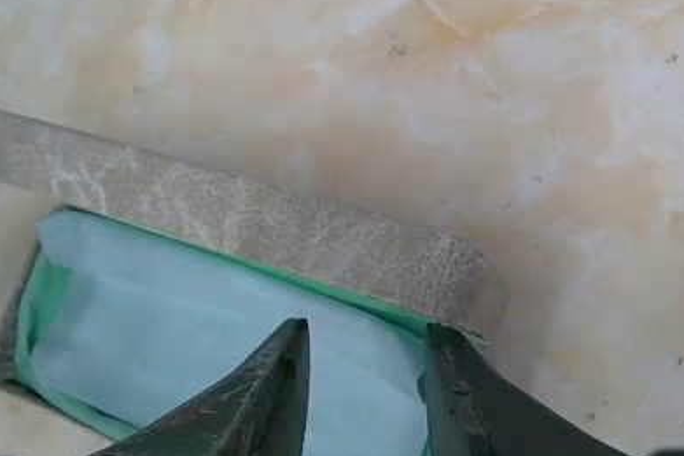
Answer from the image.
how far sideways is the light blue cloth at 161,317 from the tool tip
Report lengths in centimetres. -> Left by 6.9 cm.
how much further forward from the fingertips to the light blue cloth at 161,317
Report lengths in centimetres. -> ~4.6 cm.
